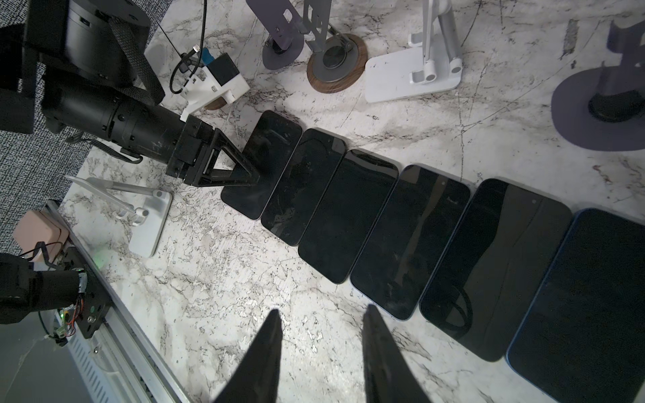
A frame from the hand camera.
Camera distance of pixel column 540, row 192 in inches?
8.4 inches
depth from camera for pixel column 248, row 269
Measure in inches.
12.4 inches
Looking at this photo, what's the depth of pixel column 128, row 224 in inches?
17.2 inches
